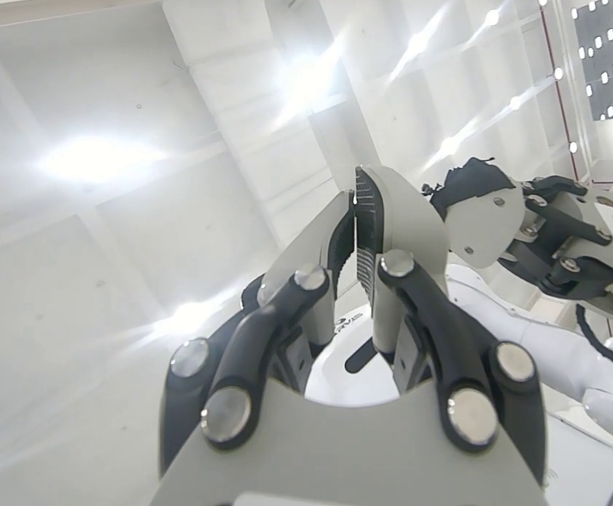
Input: From the camera, how far is the point at (119, 384)? Use centimeters. Say it as you would aloud.
Output: Two hundred sixty-five centimetres
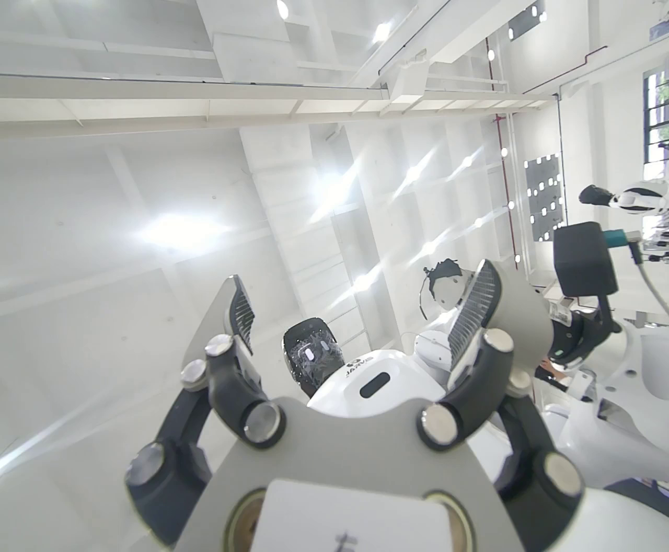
Input: From the camera, how far is the point at (507, 183)? Use centimeters. Say it as you would aloud.
Output: Six hundred centimetres
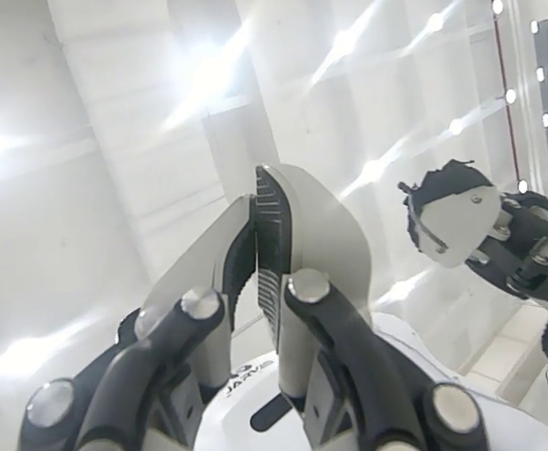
Input: From the camera, how far is the point at (55, 290)? Use centimeters. Say it as you would aloud.
Output: Two hundred sixty-three centimetres
